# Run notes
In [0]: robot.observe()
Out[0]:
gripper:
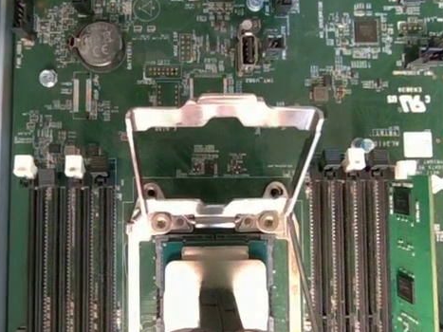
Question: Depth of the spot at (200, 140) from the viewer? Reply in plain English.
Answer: Somewhere near 16.9cm.

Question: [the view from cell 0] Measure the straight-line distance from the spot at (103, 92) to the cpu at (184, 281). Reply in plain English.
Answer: I'd say 9.0cm.

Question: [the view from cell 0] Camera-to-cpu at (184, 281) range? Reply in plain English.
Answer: Depth: 15.8cm.

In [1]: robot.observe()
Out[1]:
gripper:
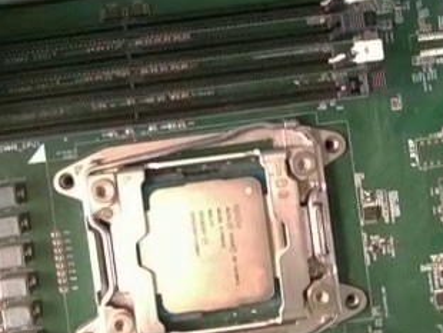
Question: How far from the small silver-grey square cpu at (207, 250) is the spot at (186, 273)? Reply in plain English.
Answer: Roughly 1.1cm.

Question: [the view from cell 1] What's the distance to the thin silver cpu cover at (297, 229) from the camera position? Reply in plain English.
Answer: The depth is 19.5cm.

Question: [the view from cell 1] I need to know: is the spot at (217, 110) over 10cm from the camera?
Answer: yes

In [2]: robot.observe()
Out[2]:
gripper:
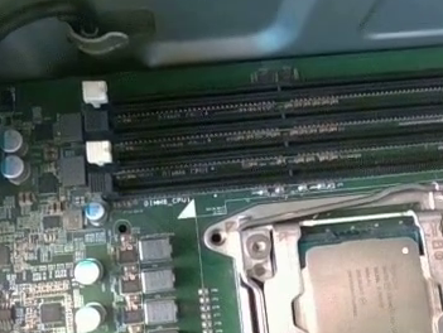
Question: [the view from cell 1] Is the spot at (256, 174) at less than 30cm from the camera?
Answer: yes

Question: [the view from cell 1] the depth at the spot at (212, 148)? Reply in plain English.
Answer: Somewhere near 19.8cm.

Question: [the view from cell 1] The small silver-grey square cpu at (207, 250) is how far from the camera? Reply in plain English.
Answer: Approximately 19.2cm.

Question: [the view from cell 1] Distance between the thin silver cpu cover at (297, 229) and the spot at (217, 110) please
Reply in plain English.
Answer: About 4.9cm.

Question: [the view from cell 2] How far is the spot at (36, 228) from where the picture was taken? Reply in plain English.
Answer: I'd say 16.8cm.

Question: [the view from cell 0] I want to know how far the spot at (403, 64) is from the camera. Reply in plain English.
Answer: Around 17.8cm.

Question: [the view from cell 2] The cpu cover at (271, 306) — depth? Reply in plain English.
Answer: The cpu cover at (271, 306) sits about 16.3cm away.

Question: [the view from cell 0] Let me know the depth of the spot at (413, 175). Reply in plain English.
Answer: Close to 15.3cm.

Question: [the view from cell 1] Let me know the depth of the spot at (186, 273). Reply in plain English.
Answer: Estimated at 19.2cm.

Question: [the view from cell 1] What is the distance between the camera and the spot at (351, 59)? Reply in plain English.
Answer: Depth: 18.8cm.

